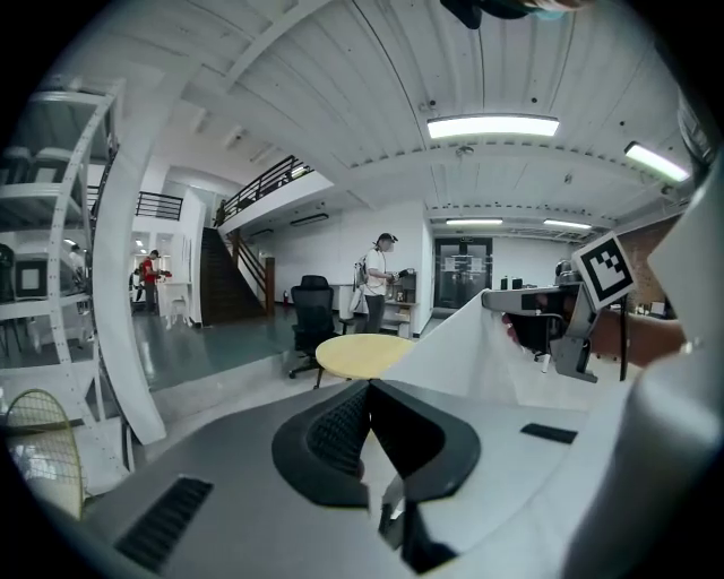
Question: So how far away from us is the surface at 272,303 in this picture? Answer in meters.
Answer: 3.405

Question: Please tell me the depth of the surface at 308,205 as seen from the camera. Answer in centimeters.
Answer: 356.3

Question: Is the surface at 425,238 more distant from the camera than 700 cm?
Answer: No.

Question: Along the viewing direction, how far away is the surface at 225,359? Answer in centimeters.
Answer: 137.5

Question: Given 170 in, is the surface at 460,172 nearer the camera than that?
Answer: Yes.

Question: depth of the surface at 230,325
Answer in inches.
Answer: 96.9

